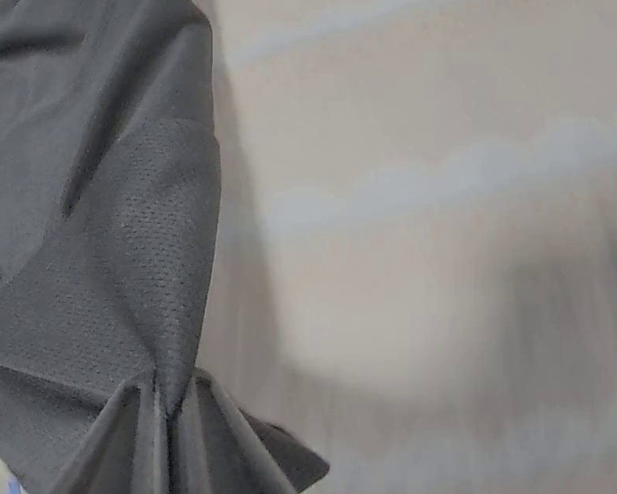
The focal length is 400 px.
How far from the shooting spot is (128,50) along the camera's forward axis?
13.8cm

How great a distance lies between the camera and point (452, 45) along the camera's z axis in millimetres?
135

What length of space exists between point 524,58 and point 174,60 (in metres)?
0.128

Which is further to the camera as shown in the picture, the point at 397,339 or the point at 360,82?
the point at 360,82

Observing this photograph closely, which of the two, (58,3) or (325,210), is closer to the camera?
(325,210)

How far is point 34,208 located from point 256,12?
0.424ft

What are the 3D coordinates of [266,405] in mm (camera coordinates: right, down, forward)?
(-10, 46, 119)

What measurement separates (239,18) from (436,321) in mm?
139

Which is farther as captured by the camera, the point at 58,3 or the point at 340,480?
the point at 58,3

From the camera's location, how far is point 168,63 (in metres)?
0.143

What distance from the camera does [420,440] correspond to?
4.38 inches

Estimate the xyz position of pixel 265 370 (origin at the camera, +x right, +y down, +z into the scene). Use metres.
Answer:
(-0.011, 0.036, 0.122)

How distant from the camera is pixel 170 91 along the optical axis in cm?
13.8

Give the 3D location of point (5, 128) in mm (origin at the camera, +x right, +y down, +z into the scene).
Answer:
(-157, -59, 167)

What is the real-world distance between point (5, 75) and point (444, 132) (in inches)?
9.20

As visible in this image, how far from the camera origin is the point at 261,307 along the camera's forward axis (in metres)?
0.126

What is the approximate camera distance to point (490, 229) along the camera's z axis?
0.392 feet

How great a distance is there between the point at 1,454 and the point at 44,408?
0.034 metres

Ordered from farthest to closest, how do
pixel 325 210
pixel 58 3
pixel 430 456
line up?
pixel 58 3 > pixel 325 210 > pixel 430 456

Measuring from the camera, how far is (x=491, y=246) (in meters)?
0.118

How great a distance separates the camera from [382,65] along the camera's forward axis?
139mm

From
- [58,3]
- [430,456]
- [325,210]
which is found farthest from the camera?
[58,3]

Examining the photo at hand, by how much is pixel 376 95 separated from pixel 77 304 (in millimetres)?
120
